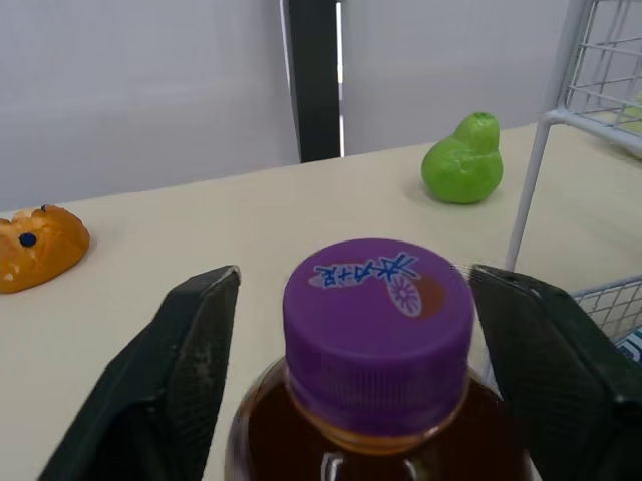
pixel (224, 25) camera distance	21.2 inches
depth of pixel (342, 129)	26.1 inches
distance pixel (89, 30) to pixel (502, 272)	23.4 inches
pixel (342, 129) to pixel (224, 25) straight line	9.3 inches
